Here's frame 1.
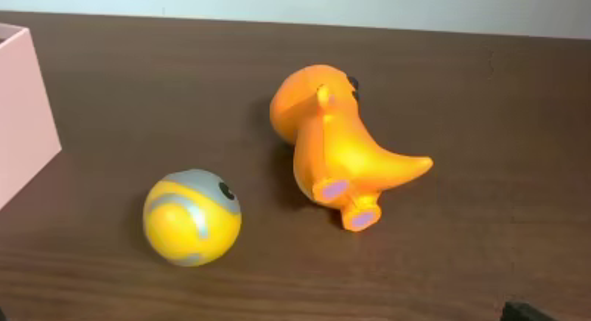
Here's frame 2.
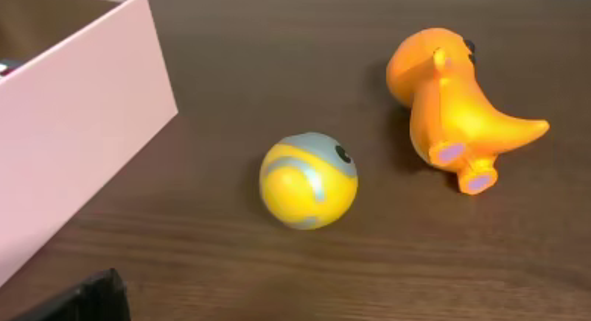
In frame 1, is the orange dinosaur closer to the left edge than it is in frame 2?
yes
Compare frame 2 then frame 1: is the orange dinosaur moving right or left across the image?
left
